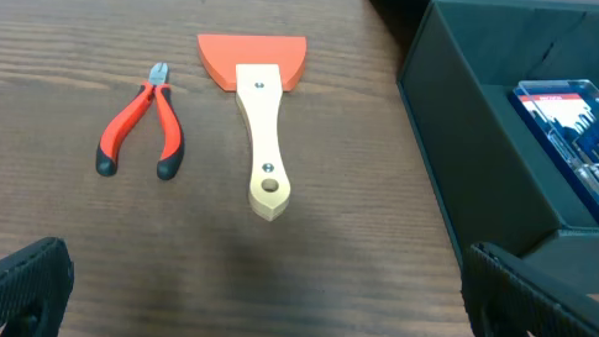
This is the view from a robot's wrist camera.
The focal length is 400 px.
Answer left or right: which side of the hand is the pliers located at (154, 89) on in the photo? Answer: left
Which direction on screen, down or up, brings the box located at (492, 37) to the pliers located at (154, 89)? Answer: down
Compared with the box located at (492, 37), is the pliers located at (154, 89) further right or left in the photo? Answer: left
